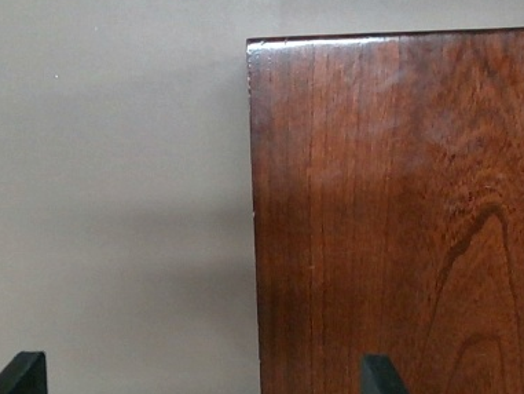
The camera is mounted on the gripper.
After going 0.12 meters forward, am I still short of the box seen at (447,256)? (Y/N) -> Y
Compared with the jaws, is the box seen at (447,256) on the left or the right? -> right
